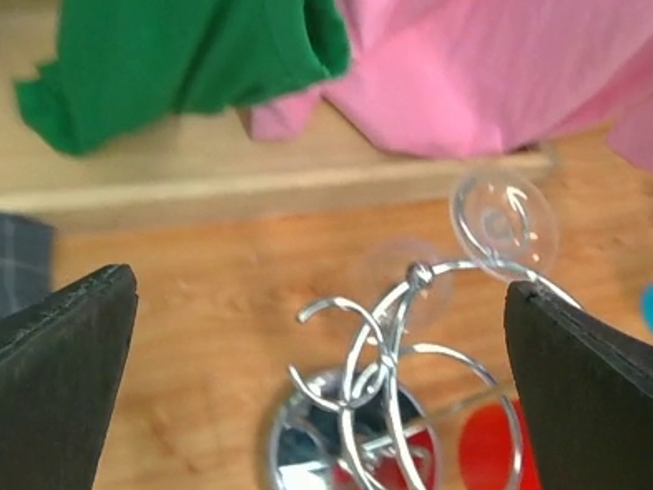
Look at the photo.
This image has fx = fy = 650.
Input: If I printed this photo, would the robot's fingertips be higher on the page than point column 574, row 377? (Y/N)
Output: Y
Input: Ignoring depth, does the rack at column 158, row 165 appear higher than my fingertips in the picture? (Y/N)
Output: Y
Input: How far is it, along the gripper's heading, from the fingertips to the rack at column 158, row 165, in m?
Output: 0.301 m
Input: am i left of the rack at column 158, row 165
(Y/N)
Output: N
